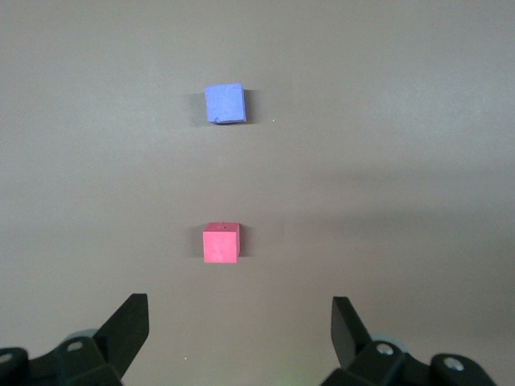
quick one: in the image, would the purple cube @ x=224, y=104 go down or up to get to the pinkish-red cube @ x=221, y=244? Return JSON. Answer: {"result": "down"}
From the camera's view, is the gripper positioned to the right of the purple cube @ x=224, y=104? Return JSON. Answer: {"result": true}
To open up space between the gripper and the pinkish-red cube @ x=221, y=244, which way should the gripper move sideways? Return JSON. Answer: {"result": "right"}
